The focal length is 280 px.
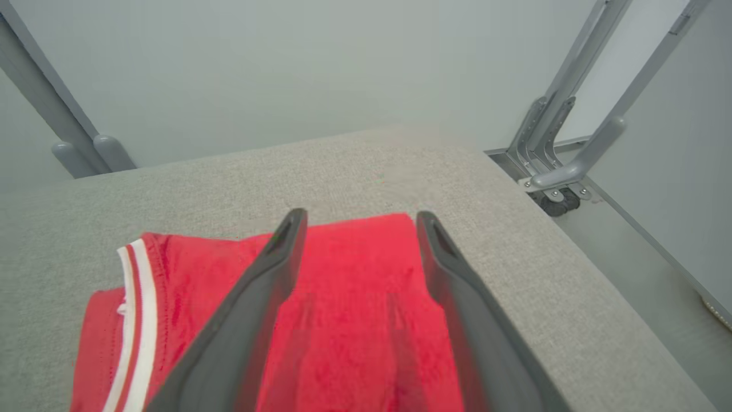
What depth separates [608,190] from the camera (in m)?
0.690

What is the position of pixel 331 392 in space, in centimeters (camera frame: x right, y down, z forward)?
(-1.5, 8.9, 12.9)

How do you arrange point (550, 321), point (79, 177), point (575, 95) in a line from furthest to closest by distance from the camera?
1. point (575, 95)
2. point (79, 177)
3. point (550, 321)

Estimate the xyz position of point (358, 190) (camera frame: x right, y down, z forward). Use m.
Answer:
(-0.005, -0.012, 0.266)

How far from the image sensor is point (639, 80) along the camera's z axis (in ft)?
2.003

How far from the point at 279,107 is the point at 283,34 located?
13.4cm

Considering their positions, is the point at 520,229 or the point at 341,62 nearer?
the point at 520,229

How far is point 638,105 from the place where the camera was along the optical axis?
616 millimetres

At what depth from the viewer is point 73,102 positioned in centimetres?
44.0

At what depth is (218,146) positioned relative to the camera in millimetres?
581

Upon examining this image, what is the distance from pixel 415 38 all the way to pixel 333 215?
1.497ft

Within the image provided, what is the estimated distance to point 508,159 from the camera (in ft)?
2.739

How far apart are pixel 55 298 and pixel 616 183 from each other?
97.5 centimetres

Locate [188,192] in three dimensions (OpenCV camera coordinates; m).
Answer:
(-0.160, -0.009, 0.254)

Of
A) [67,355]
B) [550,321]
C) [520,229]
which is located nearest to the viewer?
[67,355]

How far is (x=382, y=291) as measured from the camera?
16.3 centimetres

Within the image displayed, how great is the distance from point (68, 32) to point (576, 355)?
0.687 meters

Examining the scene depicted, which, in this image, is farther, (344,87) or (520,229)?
(344,87)

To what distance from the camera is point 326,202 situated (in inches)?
9.89

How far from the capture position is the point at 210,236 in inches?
8.53

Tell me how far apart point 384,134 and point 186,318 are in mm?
284

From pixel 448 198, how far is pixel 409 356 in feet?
0.533

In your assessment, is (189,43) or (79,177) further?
(79,177)
